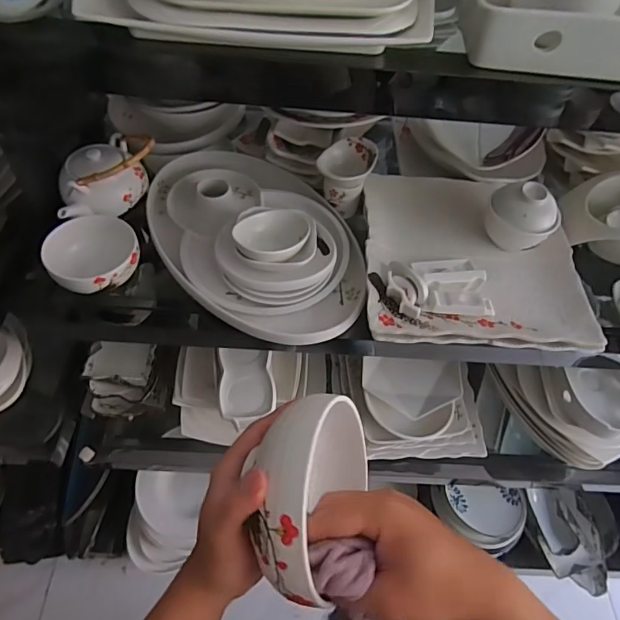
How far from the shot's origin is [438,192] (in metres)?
0.817

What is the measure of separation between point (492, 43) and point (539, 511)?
1.264 m

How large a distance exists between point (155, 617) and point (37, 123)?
0.877 m

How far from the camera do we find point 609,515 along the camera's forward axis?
1290 mm

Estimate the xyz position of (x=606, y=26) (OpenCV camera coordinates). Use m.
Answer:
(0.275, -0.263, 0.426)

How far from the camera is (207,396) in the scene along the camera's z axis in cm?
90.9

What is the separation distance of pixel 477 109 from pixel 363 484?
5.978 feet

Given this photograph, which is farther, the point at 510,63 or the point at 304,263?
the point at 304,263

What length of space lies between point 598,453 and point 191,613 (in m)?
0.811

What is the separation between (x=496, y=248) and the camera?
2.461 ft

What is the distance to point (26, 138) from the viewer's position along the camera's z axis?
833 mm

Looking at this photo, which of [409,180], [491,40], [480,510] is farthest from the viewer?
[480,510]

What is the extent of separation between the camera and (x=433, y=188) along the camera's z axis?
823 mm

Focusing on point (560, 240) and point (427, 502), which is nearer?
point (560, 240)

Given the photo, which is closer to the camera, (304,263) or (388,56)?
(388,56)

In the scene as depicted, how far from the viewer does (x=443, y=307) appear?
0.638 meters

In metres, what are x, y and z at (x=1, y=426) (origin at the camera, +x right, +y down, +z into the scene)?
(-0.850, 0.320, 1.278)

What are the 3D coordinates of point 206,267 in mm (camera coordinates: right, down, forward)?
(-157, -65, 701)

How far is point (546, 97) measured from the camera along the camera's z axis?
5.538 feet

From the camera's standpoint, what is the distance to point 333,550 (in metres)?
0.308

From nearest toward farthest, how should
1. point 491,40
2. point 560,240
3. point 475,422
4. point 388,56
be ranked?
point 491,40, point 388,56, point 560,240, point 475,422

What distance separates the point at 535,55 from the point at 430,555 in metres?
0.462

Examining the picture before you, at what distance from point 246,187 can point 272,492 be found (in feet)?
2.028
